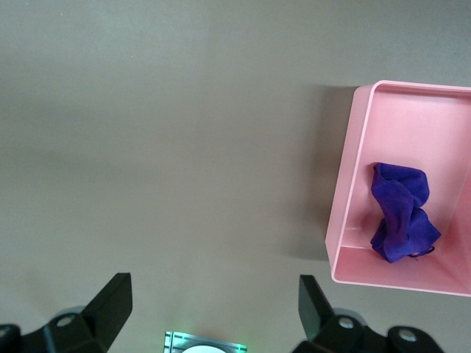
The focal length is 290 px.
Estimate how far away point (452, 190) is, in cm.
50.8
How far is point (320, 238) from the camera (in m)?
0.557
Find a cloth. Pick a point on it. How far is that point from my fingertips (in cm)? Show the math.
Where the fingertips would meet: at (218, 281), depth ≈ 16.4 cm
Cloth: at (401, 213), depth ≈ 47.8 cm
Forward = object depth − fingertip depth = 47.8 − 16.4 = 31.4 cm
Right of the fingertips ≈ 28.8 cm
Down from the fingertips ≈ 0.1 cm
Total distance = √(forward² + right² + down²) = √(31.4² + 28.8² + 0.1²) = 42.6 cm
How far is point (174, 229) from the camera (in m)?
0.575
